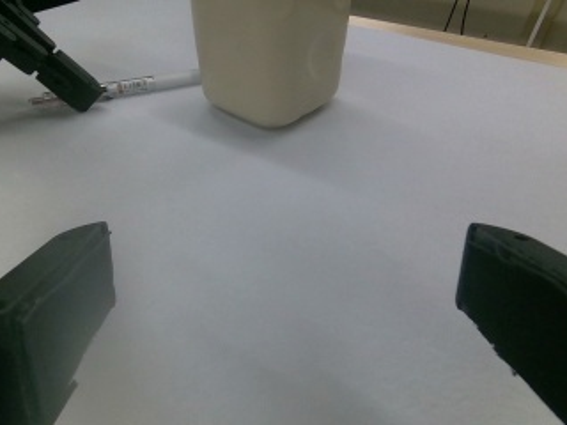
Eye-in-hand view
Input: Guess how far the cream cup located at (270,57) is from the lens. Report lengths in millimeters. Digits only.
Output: 219
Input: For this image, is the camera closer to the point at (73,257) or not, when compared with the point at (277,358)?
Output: yes
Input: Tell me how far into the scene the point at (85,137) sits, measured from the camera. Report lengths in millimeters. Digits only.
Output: 251
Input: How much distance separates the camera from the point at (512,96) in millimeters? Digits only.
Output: 299
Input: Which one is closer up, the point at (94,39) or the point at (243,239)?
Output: point at (243,239)
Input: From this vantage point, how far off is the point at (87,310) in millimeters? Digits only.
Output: 74
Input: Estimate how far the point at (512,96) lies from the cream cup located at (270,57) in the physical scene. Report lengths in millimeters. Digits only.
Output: 194
